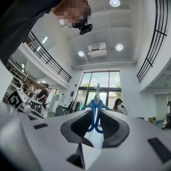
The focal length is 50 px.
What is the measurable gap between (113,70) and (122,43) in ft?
8.066

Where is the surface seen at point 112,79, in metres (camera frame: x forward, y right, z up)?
(3.670, 2.180, 0.452)

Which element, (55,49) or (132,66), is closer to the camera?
(132,66)

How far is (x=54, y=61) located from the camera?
3.692m

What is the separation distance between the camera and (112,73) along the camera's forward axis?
13.044 ft

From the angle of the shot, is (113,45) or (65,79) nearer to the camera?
(113,45)

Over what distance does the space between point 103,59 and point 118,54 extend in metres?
1.529

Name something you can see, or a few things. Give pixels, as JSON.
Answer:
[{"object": "scissors", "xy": [96, 99]}]

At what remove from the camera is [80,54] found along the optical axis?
397.5cm

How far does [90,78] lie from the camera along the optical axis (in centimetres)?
462.9

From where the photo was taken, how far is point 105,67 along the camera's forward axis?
4.169 metres

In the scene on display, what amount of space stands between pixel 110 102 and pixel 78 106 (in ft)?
6.858

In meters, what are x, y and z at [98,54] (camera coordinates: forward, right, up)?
(3.735, 0.966, 2.633)

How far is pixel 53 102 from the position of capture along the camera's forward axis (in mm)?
4197

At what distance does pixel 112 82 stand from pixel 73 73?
4.155 m

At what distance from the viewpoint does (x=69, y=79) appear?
528.1 centimetres

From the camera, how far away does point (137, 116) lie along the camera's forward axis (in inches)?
64.76

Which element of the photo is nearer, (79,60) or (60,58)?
(60,58)
